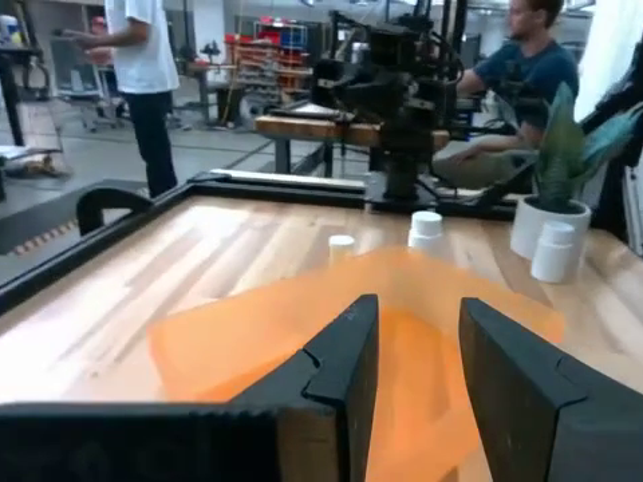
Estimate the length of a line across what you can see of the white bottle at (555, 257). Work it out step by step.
True span ≈ 7.6 cm
Edges: (549, 282), (565, 224)
Span in pixels = √((565 − 549)² + (282 − 224)²) = 60 px
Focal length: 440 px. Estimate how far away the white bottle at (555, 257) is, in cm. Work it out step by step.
Distance = focal length × true span / span in pixels = 440 × 7.6 / 60 = 55.7 cm
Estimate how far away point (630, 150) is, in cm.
68.8
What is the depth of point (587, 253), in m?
0.650
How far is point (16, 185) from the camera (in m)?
3.402
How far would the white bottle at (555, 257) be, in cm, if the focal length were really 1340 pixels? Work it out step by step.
Distance = focal length × true span / span in pixels = 1340 × 7.6 / 60 = 169.7 cm
